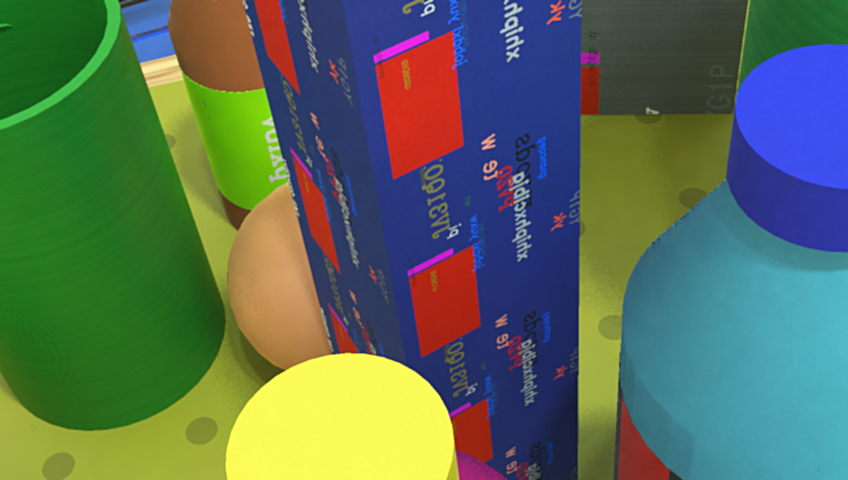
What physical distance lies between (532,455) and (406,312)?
7.9 centimetres

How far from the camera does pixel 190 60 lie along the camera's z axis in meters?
0.332

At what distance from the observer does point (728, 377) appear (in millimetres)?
190

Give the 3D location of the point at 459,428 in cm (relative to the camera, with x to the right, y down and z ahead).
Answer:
(0.8, 4.1, 26.3)

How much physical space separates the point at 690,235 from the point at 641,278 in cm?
1.6

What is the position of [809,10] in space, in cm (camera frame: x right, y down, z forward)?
(7.2, -4.3, 22.7)

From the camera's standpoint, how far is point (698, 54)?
0.384m

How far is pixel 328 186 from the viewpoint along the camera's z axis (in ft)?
0.748

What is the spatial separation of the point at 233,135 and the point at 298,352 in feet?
0.235

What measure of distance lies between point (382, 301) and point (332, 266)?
0.096 ft

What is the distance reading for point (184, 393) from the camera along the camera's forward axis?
34.7cm

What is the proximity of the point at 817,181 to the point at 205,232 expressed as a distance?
25.6 centimetres

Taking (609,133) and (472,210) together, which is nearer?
(472,210)

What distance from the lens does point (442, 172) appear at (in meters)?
0.206

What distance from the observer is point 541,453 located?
0.953ft

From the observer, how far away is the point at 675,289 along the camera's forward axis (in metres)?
0.198

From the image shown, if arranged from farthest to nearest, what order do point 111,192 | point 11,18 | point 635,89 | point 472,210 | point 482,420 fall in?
1. point 635,89
2. point 11,18
3. point 111,192
4. point 482,420
5. point 472,210

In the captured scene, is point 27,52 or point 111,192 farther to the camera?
point 27,52

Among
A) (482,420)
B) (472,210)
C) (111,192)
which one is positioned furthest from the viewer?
(111,192)

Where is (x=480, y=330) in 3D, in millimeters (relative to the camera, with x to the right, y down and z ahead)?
(11, 18, 243)

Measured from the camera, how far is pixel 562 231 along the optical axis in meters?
0.236

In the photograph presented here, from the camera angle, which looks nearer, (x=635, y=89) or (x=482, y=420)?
(x=482, y=420)

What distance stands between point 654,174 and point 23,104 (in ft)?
0.630
